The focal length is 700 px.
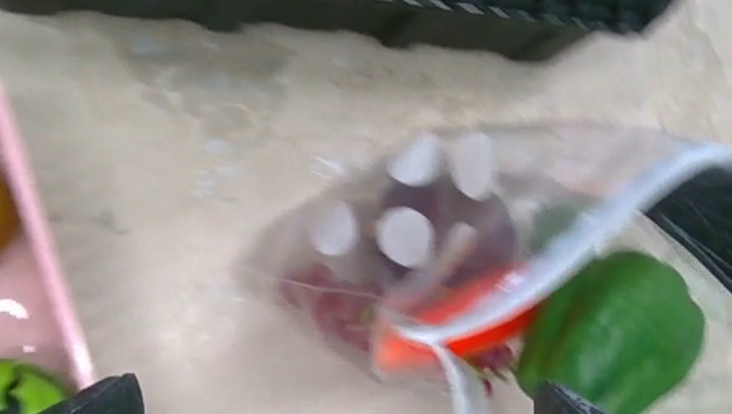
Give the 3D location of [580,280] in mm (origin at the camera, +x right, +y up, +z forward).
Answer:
(107, -37, 346)

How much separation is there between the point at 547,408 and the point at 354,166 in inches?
13.57

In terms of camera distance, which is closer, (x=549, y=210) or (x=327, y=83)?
(x=549, y=210)

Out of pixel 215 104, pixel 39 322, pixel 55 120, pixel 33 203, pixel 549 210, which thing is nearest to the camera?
pixel 549 210

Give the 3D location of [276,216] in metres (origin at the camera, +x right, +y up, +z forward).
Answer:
(-0.056, -0.007, 0.439)

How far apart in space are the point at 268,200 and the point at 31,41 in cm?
16.1

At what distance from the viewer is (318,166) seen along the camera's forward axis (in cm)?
45.6

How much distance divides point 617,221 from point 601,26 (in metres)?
0.241

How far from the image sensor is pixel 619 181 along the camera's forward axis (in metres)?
0.232

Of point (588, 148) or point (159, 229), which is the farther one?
point (159, 229)

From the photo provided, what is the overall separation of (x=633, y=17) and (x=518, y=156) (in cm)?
20.8

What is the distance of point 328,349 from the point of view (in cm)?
43.1

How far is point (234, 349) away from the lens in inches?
16.10

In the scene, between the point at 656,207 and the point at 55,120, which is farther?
the point at 55,120

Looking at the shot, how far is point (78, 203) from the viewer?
1.298ft

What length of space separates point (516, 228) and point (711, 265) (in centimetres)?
6.8

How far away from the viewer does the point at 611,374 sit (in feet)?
1.068

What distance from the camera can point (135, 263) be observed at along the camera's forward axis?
0.400m

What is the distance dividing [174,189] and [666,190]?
0.915 ft

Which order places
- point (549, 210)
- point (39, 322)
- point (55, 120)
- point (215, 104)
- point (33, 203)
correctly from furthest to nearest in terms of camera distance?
point (215, 104)
point (55, 120)
point (39, 322)
point (33, 203)
point (549, 210)

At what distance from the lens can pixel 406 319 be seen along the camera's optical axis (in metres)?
0.249

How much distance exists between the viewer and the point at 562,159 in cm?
25.6

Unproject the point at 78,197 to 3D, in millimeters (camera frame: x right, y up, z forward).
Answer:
(-162, 5, 397)
